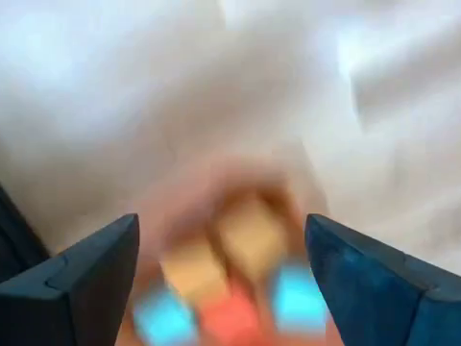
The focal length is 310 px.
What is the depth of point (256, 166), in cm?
20.0
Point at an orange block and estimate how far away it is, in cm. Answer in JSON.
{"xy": [254, 232], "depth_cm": 18.3}
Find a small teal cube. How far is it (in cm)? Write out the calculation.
Pixel: (163, 317)
Edges: (137, 329), (189, 310)
Apparent size = sqrt((189 - 137)^2 + (329 - 310)^2) = 55 px
Actual size: about 3.7 cm
Depth = focal length * actual size / apparent size = 310 * 3.7 / 55 = 20.9 cm
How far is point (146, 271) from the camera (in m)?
0.22
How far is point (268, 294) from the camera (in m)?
0.20
